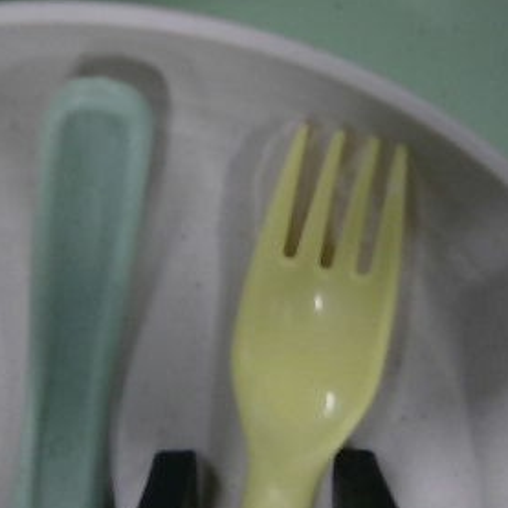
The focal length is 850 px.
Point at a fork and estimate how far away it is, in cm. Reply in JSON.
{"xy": [316, 312], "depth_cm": 13.5}
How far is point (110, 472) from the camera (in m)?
0.15
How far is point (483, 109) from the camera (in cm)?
14.4
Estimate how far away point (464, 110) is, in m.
0.14
